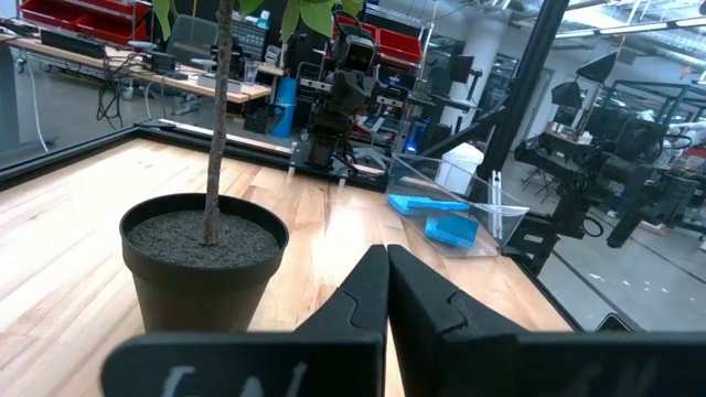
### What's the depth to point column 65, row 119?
~289.9cm.

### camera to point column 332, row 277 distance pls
~43.3cm.

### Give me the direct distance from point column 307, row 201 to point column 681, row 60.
~571.0cm.

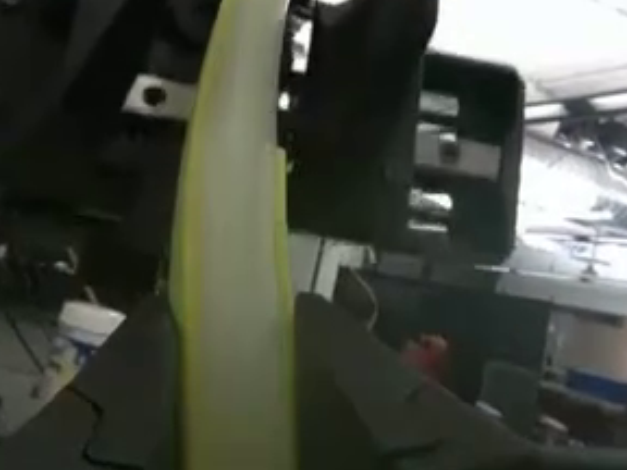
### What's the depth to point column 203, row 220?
~9.9cm.

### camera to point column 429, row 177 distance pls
~20.4cm.

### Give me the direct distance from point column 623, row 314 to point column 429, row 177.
~545.5cm.

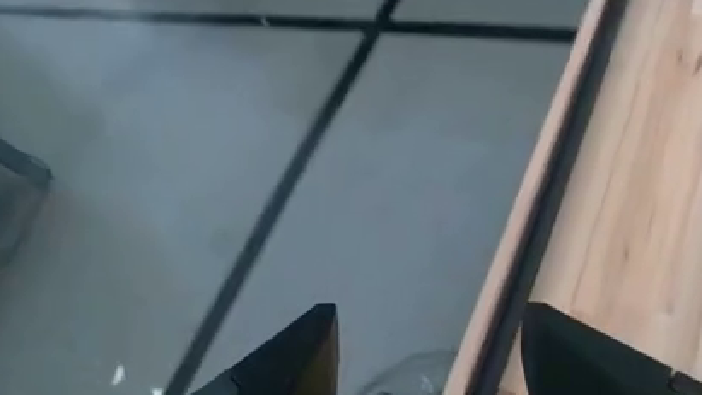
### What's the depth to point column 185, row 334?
~166.8cm.

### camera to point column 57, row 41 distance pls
~301.9cm.

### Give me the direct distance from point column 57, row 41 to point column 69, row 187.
~112.7cm.

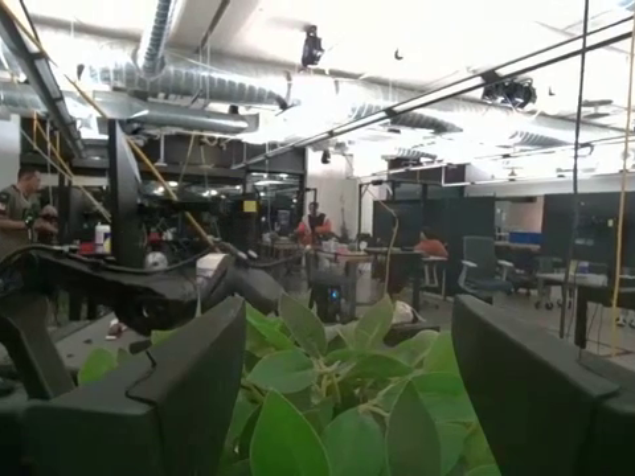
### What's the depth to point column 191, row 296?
~46.0cm.

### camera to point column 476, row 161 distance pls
~524.4cm.

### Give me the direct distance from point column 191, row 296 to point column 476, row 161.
~530.9cm.

